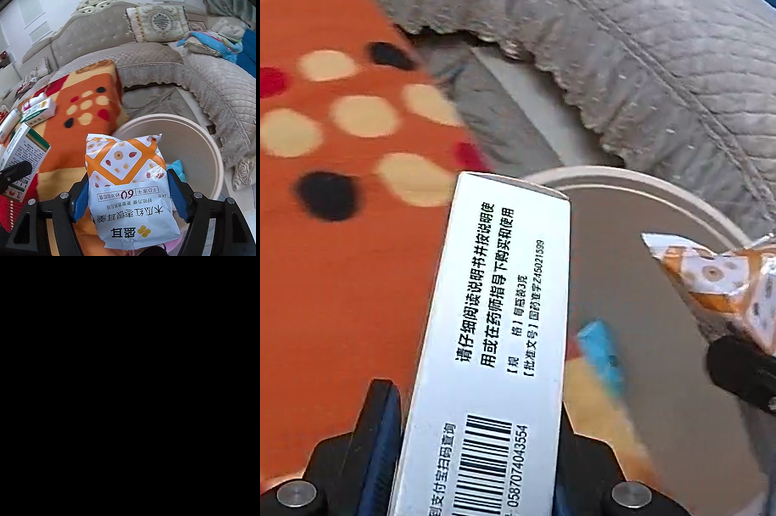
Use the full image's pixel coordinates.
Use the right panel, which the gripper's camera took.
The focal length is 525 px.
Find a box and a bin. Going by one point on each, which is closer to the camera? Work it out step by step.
Box: at (478, 423), depth ≈ 9.2 cm
Bin: at (639, 194), depth ≈ 41.9 cm
Depths: 9.2 < 41.9
Closer to the camera: box
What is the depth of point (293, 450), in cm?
18.6
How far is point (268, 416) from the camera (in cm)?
19.2
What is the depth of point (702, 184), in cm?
80.8
